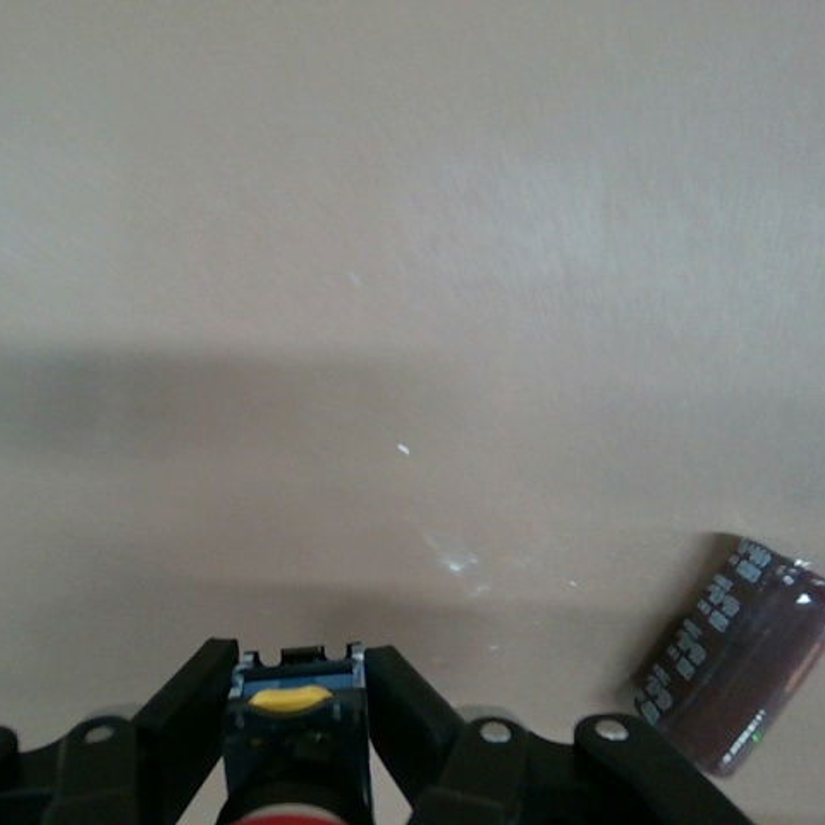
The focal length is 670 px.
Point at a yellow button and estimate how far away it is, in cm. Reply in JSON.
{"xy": [274, 700], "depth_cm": 12.5}
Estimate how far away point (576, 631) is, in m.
0.200
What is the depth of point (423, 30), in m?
0.176
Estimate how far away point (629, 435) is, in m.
0.190
